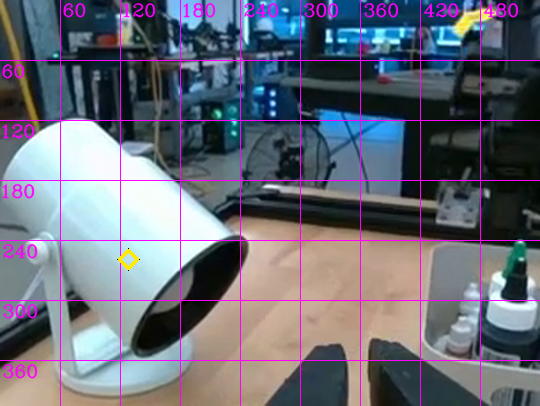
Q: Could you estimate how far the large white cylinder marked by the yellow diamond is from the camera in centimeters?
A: 36.6 cm
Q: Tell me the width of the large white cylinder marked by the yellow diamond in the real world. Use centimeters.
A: 15.9 cm
